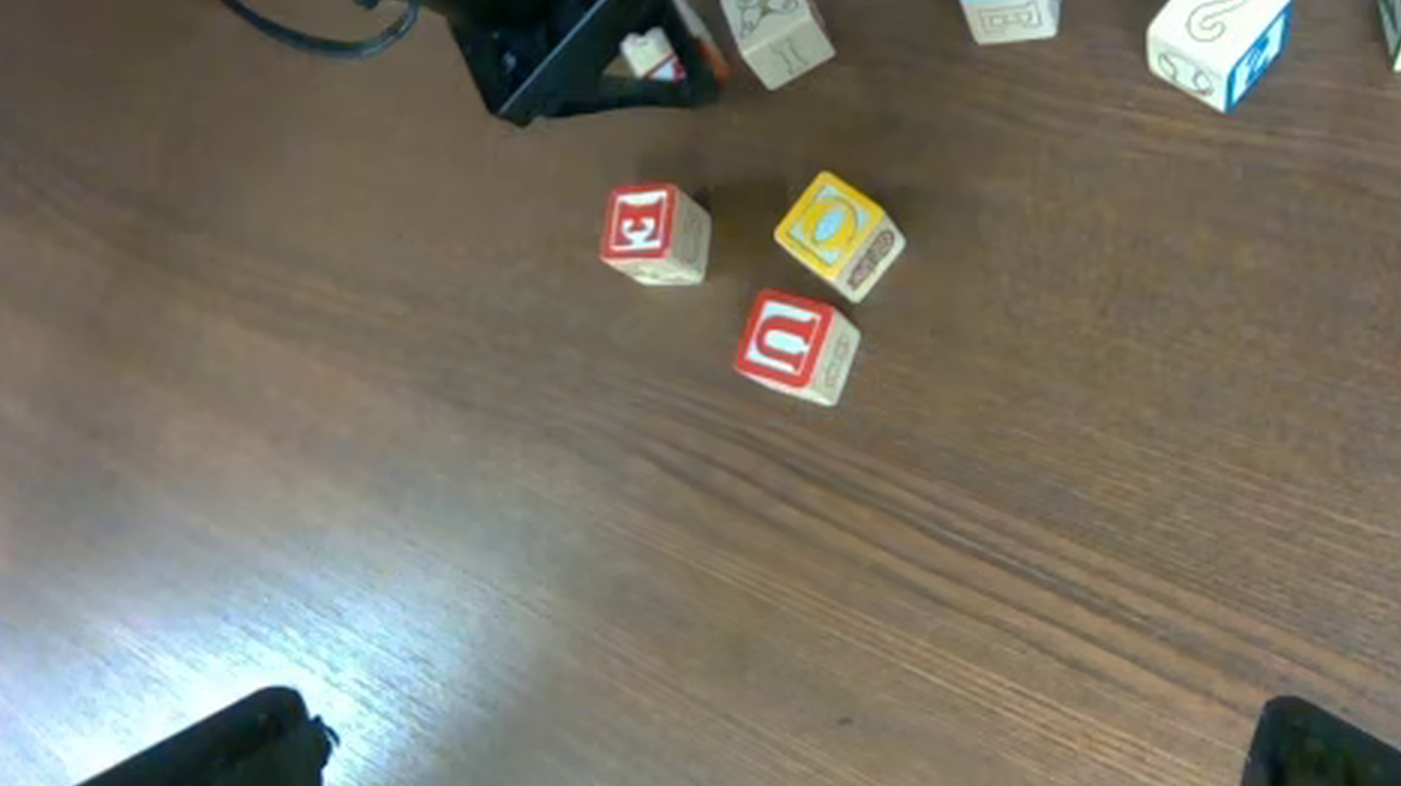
Q1. After the wrist spins the camera 360 degrees about its viewing axis, where does the pale block seen at x=1222, y=28 appear, right or left?
Options: left | right
A1. right

Q2. Starting at the red-faced block seen at x=802, y=340 in the picture, which direction, left or right, leads horizontally to the pale block seen at x=1222, y=28?
Options: left | right
A2. right

